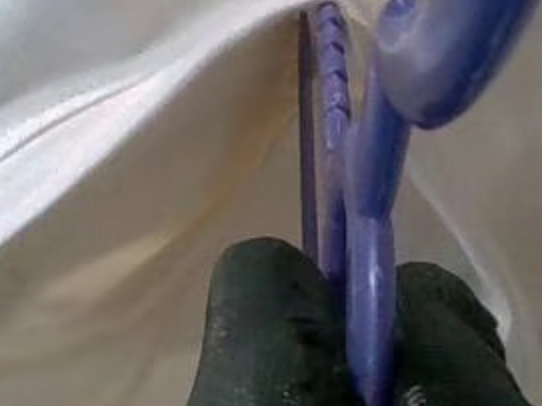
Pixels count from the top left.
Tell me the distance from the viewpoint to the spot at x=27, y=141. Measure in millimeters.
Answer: 145 millimeters or so.
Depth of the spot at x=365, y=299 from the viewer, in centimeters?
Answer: About 7.2 centimeters.
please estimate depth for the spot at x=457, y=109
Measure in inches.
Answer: Estimated at 2.4 inches.
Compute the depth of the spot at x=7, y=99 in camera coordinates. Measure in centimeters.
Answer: Maybe 15.2 centimeters.
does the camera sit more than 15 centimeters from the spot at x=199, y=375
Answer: no
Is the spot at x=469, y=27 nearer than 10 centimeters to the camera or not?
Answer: yes
